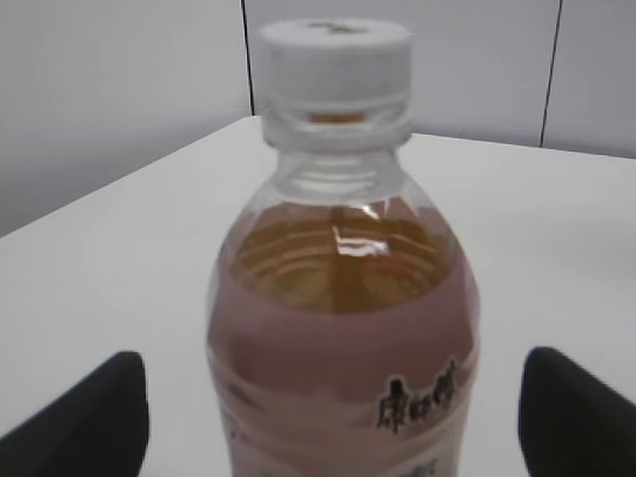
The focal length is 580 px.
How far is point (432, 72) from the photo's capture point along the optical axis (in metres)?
0.674

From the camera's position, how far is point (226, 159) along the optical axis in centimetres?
61.3

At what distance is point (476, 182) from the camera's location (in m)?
0.552

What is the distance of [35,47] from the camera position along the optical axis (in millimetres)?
554

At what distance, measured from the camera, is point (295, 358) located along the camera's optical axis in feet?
0.381

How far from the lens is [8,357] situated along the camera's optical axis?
1.111 ft

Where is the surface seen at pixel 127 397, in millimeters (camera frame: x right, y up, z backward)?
(-35, -29, -108)

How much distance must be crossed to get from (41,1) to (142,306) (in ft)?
1.144

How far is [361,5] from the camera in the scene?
681 mm

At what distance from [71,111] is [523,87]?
0.483m

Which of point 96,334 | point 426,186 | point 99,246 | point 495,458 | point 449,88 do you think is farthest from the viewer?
point 449,88

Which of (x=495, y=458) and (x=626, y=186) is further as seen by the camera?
(x=626, y=186)

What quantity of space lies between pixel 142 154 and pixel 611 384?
559 millimetres

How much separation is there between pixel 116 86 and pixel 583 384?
0.634 meters

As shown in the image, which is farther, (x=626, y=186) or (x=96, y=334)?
(x=626, y=186)

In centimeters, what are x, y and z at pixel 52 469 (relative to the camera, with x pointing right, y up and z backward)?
(-3.7, -3.2, -8.2)

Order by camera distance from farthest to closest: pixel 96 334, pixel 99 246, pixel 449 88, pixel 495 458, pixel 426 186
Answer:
pixel 449 88 → pixel 426 186 → pixel 99 246 → pixel 96 334 → pixel 495 458

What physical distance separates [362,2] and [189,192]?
1.060ft

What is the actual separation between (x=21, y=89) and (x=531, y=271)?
485 millimetres

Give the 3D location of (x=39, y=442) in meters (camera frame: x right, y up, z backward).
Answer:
(-0.040, -0.029, -0.084)

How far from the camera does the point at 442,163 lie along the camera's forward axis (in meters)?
0.594

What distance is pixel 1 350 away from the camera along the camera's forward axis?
34.4 centimetres
